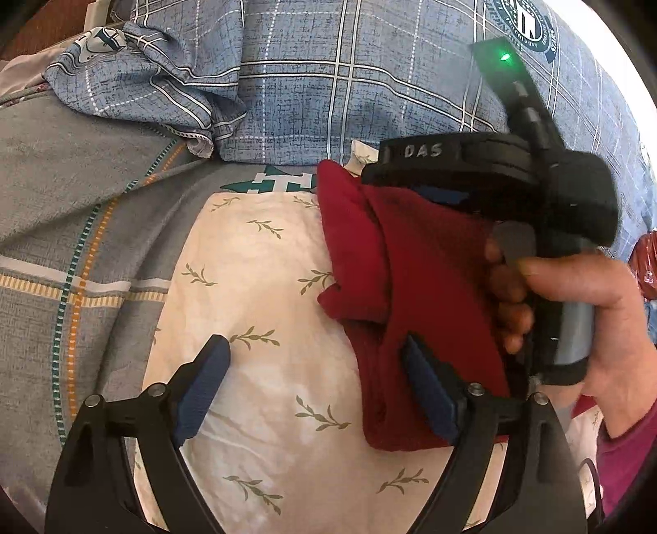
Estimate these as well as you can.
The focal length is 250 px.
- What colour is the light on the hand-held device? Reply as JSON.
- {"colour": "green"}
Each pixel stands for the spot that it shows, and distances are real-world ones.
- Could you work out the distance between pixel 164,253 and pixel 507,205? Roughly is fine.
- About 200 mm.
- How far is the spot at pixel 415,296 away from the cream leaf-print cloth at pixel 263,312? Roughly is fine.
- About 78 mm.
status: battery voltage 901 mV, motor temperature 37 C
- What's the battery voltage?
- 901 mV
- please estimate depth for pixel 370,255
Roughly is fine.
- About 134 mm.
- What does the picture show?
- A hand holds a black gripping device over a folded dark red cloth, with cream leaf-print, grey and blue patterned fabrics around it.
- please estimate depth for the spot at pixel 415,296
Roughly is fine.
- About 119 mm.
